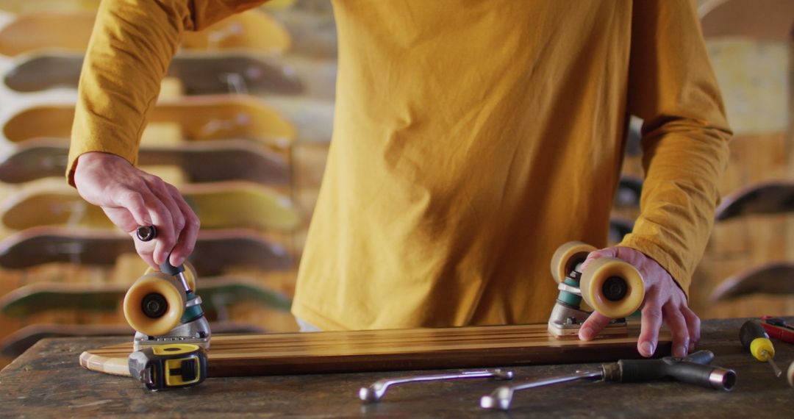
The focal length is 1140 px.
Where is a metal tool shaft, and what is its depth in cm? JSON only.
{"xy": [387, 383], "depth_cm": 109.0}
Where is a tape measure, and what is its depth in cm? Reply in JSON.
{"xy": [168, 366], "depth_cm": 110.7}
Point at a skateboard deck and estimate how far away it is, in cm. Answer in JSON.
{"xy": [390, 351], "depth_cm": 120.1}
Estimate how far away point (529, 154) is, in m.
1.41
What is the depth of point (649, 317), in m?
1.21
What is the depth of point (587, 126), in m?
1.40
